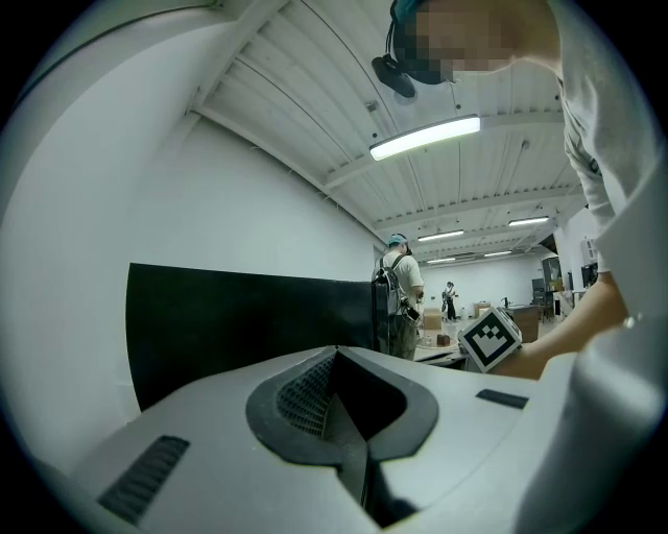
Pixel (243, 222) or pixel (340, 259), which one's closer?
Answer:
Pixel (243, 222).
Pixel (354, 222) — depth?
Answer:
10.8 feet.
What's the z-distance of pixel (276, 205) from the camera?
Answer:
5.7 feet.
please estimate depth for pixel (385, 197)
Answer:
9.2 feet.
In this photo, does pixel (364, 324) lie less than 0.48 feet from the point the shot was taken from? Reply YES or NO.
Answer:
NO.
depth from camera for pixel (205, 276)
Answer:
0.5 feet.
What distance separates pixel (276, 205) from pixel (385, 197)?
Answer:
6.8 feet.
